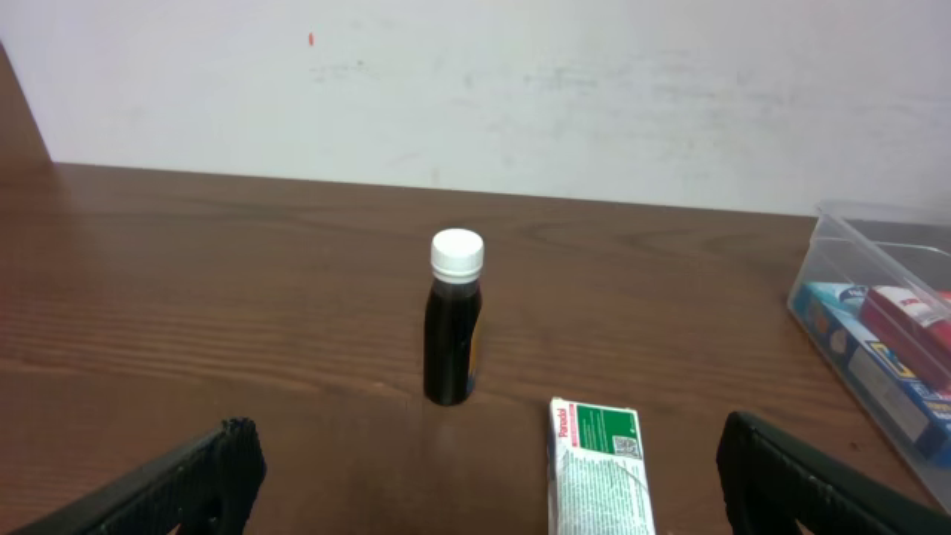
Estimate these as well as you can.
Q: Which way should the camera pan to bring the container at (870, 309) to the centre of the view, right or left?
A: Right
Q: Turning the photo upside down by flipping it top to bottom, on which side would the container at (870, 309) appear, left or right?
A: Right
